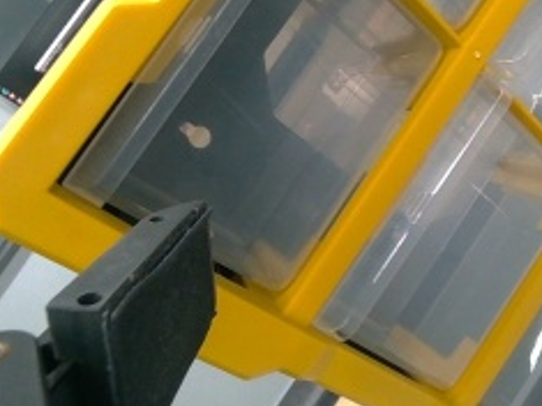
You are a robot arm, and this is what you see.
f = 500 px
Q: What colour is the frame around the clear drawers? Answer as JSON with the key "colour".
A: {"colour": "yellow"}
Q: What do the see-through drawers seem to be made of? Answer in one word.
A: Plastic
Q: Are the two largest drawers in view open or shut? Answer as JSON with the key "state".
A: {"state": "shut"}
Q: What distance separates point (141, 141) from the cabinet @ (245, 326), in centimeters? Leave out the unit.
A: 6.7
